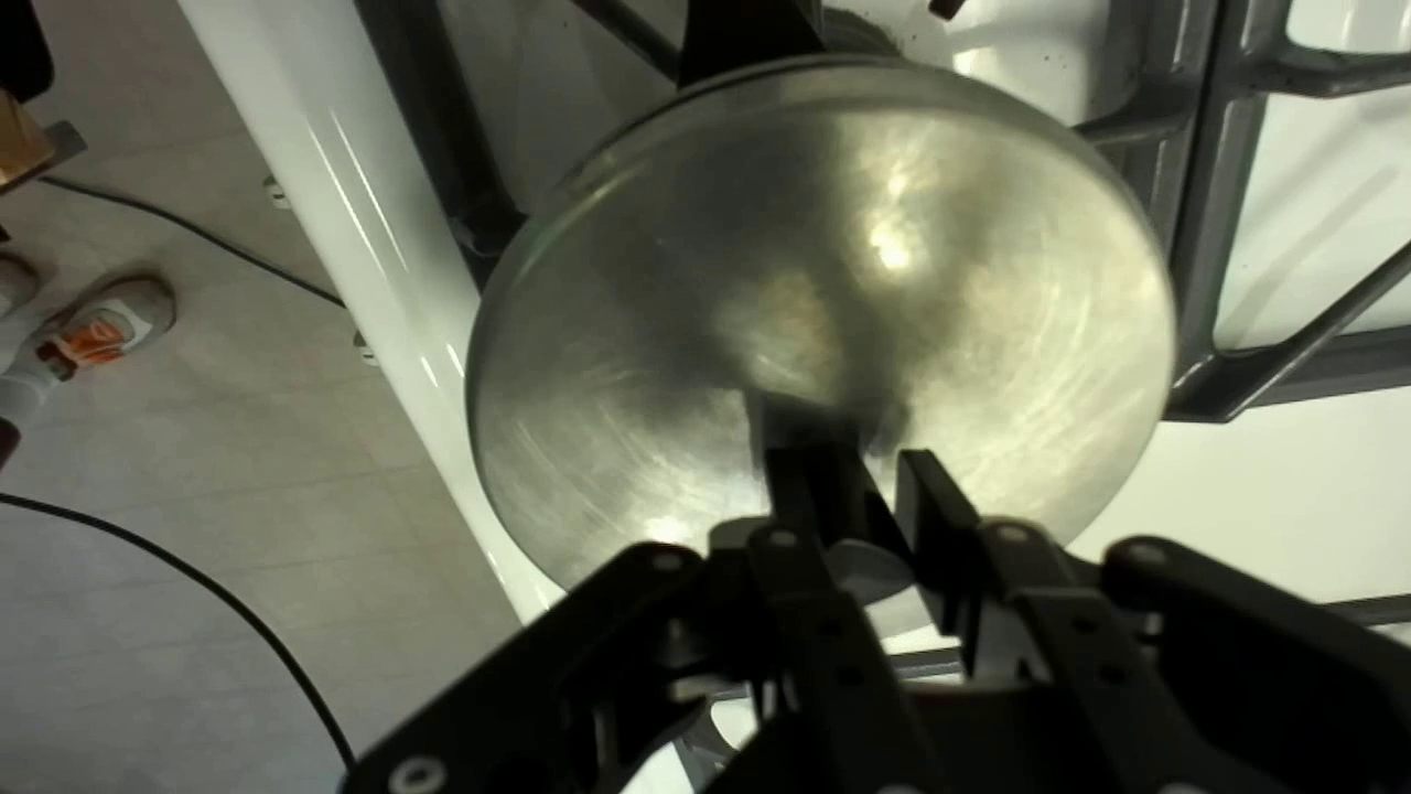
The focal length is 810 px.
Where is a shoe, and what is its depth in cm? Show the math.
Location: (119, 318)
Endpoints: (90, 294), (120, 357)
Size in pixels = √((120 - 90)² + (357 - 294)²) = 70 px
True size ≈ 10.8 cm
Distance = focal length · true size / size in pixels = 810 · 10.8 / 70 = 125.0 cm
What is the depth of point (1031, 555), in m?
0.122
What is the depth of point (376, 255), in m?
0.264
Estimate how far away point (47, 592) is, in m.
1.838
